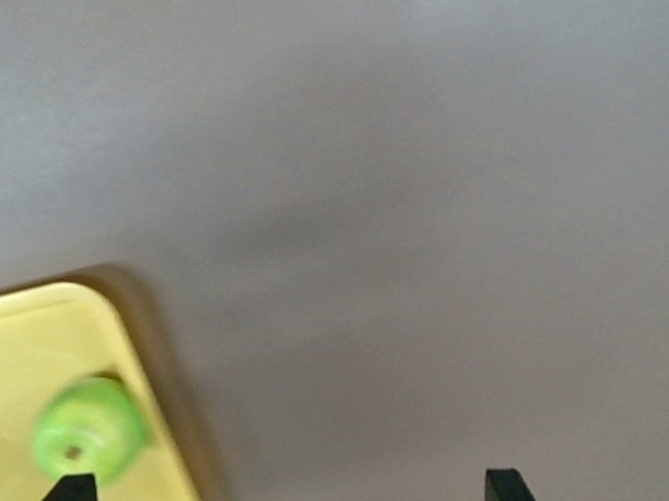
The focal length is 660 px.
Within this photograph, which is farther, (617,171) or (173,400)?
(173,400)

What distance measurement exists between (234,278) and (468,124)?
0.203 metres

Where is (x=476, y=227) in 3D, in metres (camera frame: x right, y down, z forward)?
(0.097, -0.016, 0.447)

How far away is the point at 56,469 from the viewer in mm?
498

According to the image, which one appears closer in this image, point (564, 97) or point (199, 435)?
point (564, 97)

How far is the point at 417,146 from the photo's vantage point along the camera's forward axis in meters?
0.434

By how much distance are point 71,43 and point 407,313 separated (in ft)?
0.990

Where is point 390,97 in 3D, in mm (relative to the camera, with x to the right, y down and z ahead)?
(36, -100, 426)

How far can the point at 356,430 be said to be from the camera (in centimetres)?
52.1

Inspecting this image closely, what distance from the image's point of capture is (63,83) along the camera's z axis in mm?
459

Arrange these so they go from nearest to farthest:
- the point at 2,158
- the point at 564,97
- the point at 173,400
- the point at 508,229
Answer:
the point at 564,97, the point at 508,229, the point at 2,158, the point at 173,400

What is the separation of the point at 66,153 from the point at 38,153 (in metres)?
0.023

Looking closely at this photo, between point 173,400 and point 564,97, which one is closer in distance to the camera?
point 564,97

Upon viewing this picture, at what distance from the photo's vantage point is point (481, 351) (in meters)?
0.479

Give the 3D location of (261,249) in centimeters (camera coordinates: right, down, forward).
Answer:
(-5.3, -0.1, 47.9)

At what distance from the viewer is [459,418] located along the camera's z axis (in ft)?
1.647

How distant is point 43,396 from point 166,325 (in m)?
0.130

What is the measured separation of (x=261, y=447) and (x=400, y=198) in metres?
0.243

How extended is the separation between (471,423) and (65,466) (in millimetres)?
311

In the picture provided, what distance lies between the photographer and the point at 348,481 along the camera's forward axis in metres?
0.540

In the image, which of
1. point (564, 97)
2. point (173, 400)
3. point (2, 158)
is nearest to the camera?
point (564, 97)

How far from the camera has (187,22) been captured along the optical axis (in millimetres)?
430

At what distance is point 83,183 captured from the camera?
19.03 inches
